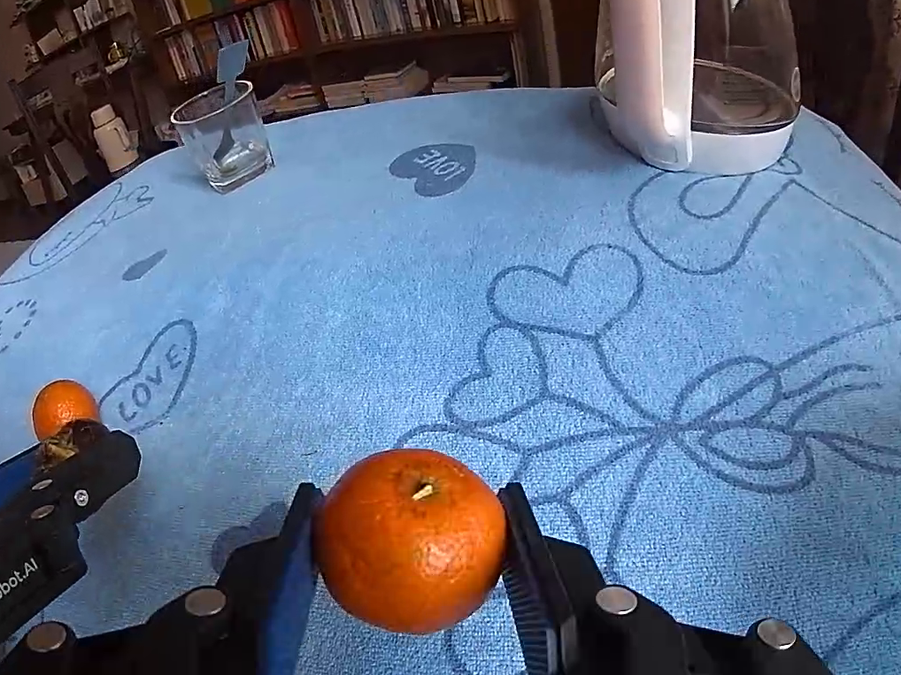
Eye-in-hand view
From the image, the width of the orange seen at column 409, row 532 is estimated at 3.6 cm.
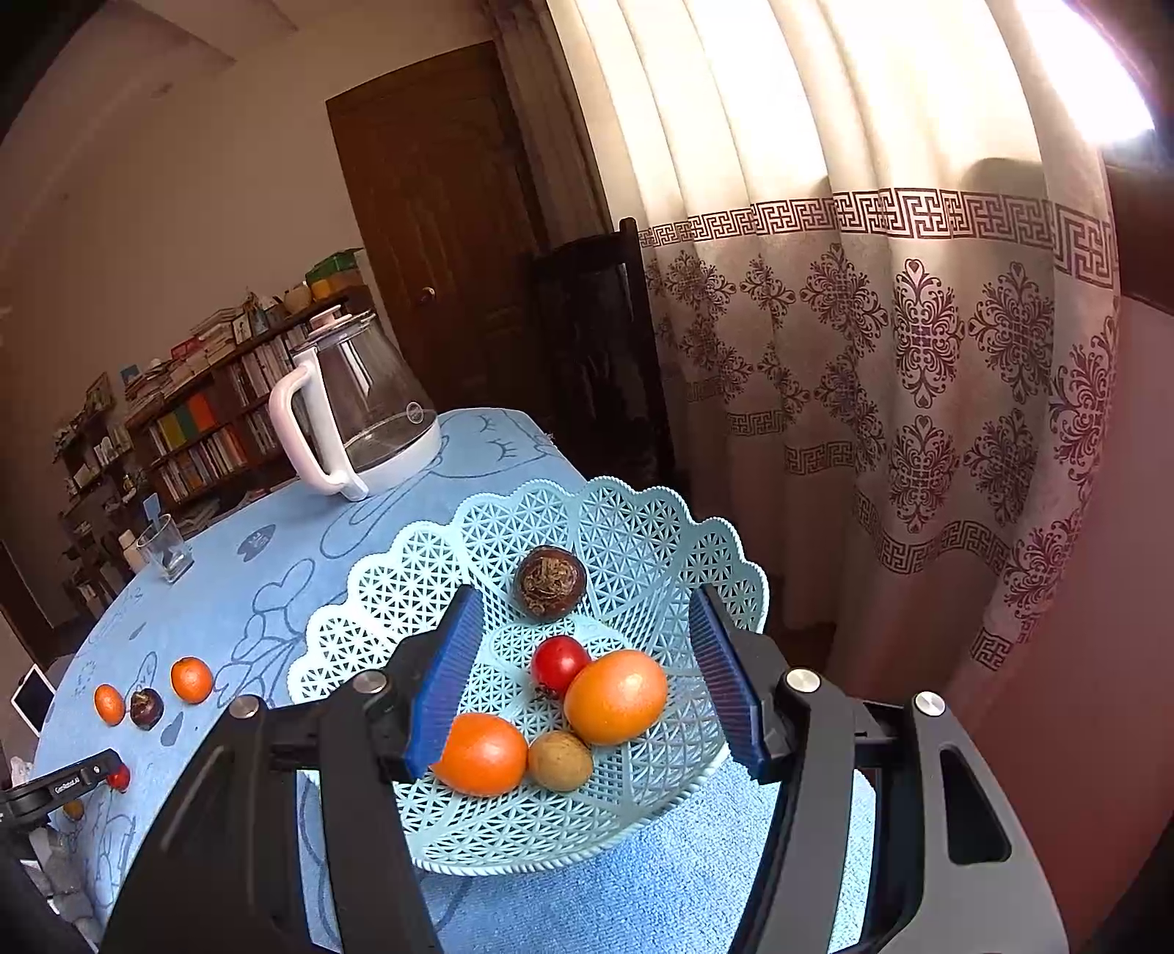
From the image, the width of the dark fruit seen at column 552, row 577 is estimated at 3.7 cm.
